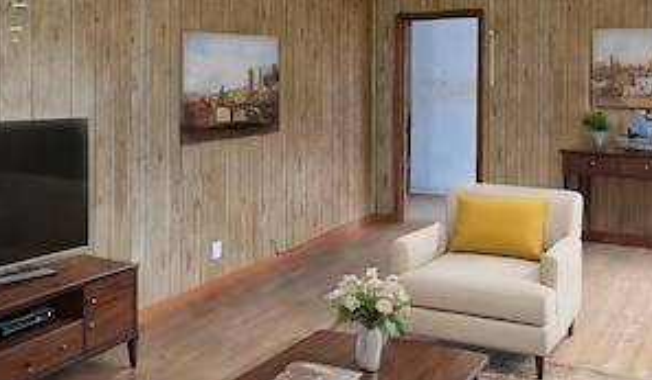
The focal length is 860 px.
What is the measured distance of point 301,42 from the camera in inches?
282

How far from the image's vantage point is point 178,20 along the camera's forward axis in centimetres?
565

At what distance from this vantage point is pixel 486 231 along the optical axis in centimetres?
486

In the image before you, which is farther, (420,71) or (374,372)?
(420,71)

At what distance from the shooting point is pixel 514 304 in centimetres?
420

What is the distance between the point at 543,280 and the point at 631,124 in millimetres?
3489

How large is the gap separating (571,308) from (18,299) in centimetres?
278

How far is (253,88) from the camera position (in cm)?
645

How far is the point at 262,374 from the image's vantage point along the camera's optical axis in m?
3.15

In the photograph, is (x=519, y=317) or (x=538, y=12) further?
(x=538, y=12)

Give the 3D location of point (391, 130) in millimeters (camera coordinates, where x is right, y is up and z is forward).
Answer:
(654, 576, 8446)

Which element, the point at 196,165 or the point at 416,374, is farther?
the point at 196,165

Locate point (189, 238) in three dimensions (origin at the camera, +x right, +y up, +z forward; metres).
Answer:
(-0.90, -0.33, 5.87)

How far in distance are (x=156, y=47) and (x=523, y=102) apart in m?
3.74

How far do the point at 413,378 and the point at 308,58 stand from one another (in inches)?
179

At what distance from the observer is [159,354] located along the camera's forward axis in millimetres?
4757

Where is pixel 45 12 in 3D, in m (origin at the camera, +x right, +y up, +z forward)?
(-1.45, 0.92, 4.69)

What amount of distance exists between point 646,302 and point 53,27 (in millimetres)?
4024

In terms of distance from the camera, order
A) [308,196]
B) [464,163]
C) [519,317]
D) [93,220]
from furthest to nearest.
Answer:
1. [464,163]
2. [308,196]
3. [93,220]
4. [519,317]

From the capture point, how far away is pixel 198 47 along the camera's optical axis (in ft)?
19.1

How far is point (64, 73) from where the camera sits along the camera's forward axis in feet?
15.9

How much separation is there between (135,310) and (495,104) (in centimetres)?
459

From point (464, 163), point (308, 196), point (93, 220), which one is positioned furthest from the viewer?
point (464, 163)
